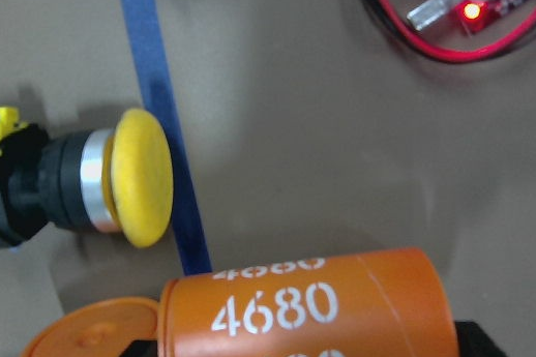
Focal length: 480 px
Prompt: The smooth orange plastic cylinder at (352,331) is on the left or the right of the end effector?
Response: right

